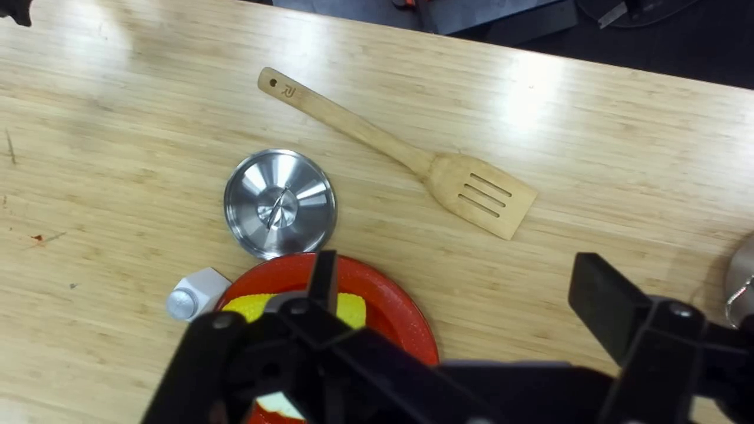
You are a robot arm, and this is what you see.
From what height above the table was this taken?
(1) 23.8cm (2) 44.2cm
2
